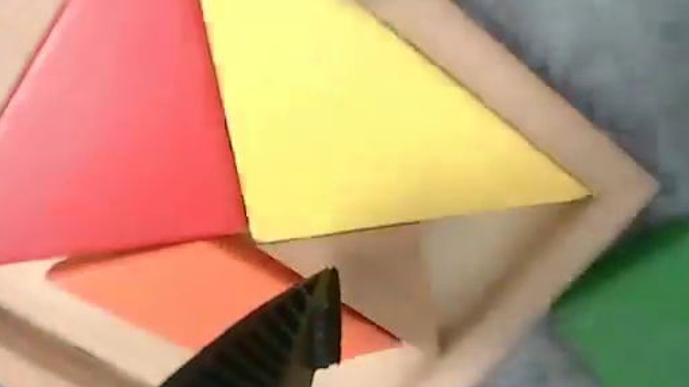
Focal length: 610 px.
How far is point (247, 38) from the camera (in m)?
0.11
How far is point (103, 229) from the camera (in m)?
0.12
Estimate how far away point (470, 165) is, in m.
0.12
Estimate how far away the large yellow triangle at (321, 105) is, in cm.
11.8
